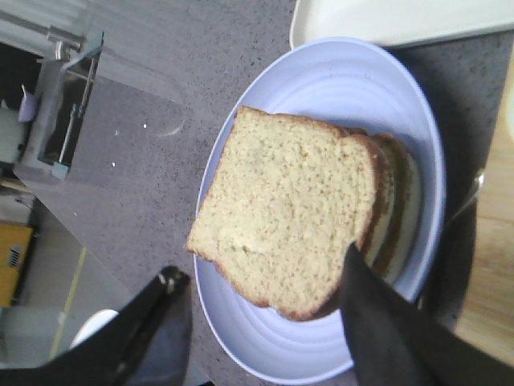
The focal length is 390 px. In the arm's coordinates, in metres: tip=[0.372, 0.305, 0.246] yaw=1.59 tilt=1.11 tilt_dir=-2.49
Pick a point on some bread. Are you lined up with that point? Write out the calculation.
Bread: at (289, 217)
Where the gripper would land if it went straight down: (458, 320)
Gap right in the picture ≈ -0.060 m
Gap up in the picture ≈ 0.057 m
Picture right, in the arm's axes = (cos(yaw), sin(yaw)) = (cos(1.59), sin(1.59)) = (-0.019, 1.000)
Picture up, in the arm's axes = (-sin(yaw), cos(yaw)) = (-1.000, -0.019)
Move = gap right × picture right + gap up × picture up = -0.060 × (-0.019, 1.000) + 0.057 × (-1.000, -0.019) = (-0.056, -0.061) m
New position = tip + move = (0.372, 0.305) + (-0.056, -0.061) = (0.316, 0.244) m
Length of the move = √((-0.056)² + (-0.061)²) = 0.083 m
Lined up (within 0.02 m)? 0.083 ≥ 0.02, so no
